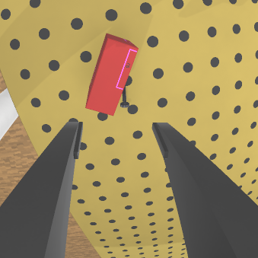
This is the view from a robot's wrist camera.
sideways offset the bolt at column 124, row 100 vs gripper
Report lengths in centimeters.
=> Right by 1.9 cm
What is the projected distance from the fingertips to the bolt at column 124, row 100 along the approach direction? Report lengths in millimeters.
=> 134 mm
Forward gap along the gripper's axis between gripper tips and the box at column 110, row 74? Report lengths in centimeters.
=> 7.4 cm
